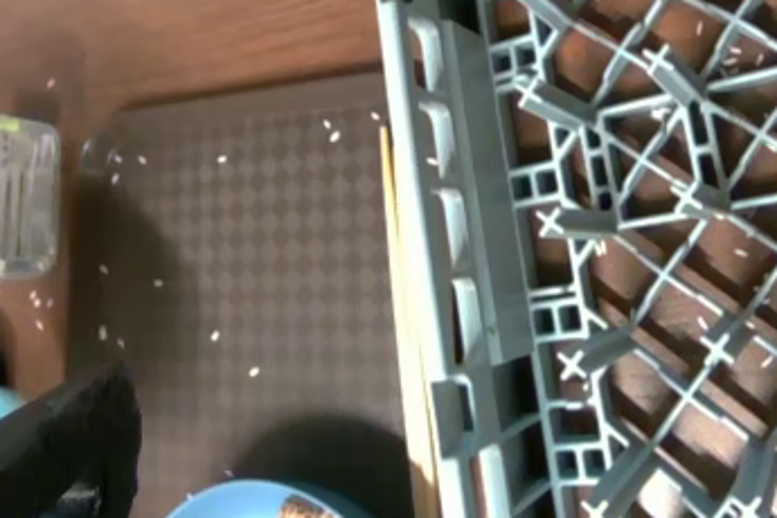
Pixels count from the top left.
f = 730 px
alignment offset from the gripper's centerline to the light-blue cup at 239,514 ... left: 14 cm, then down: 29 cm
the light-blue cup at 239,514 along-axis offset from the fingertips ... 22 cm
